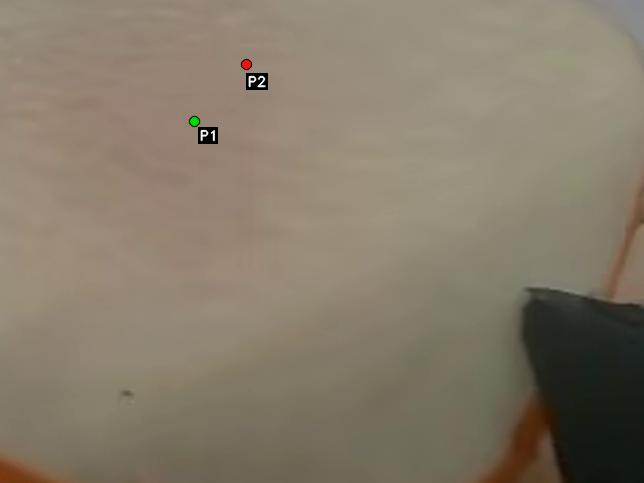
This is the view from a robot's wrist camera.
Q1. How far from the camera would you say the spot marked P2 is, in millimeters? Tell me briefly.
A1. 144 mm from the camera.

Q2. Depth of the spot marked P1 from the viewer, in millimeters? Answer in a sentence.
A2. It's roughly 138 mm from the lens.

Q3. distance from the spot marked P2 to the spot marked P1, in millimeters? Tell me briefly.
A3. About 13 mm.

